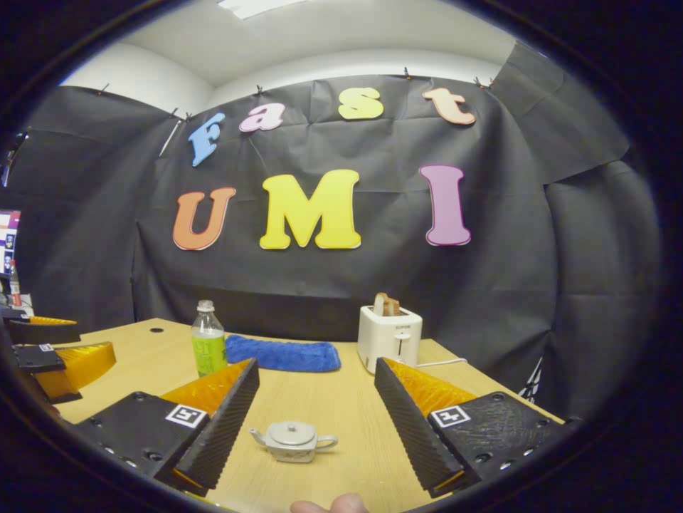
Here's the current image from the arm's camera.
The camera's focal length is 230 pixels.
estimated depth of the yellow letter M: 75.2 cm
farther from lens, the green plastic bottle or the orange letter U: the orange letter U
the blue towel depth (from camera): 56.7 cm
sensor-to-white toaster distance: 46.0 cm
